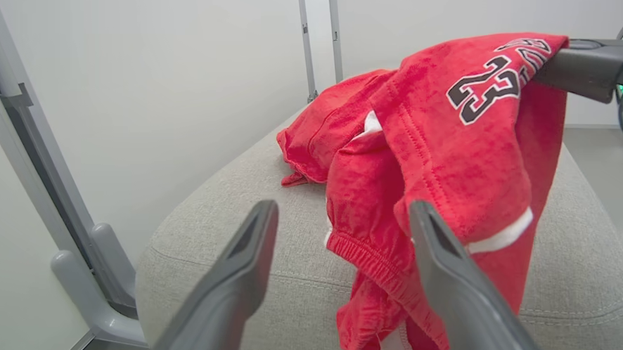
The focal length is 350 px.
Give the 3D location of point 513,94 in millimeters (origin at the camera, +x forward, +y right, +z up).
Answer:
(134, 84, 34)

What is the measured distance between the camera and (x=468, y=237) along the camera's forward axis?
5.08 inches

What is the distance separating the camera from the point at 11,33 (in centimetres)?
52.7

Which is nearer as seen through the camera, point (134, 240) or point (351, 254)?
point (351, 254)

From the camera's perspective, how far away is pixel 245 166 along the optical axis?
536 millimetres

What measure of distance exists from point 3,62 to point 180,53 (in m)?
0.361

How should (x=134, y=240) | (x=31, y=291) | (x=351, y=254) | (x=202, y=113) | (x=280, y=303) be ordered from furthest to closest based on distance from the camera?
(x=202, y=113) → (x=134, y=240) → (x=31, y=291) → (x=280, y=303) → (x=351, y=254)

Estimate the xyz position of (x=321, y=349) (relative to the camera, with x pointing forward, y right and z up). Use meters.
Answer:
(0.313, 0.010, -0.162)

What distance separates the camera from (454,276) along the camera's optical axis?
6.7cm

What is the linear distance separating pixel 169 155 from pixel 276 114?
0.517m

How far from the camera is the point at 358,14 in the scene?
126.2 cm

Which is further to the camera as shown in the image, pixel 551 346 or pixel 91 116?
pixel 91 116

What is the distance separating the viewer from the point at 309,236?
35.3 centimetres

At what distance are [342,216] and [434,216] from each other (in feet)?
0.439

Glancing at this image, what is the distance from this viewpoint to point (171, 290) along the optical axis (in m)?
0.386

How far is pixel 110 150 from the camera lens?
68.7cm

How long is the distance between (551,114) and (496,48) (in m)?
0.052

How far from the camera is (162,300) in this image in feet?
1.290

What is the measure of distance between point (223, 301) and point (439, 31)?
1.329 m

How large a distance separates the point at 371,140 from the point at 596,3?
1.275m

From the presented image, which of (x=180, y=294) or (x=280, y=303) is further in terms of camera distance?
(x=180, y=294)

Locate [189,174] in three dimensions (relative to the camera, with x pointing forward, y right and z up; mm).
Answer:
(887, -296, 0)

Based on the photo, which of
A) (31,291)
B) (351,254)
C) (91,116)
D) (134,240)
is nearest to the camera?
(351,254)
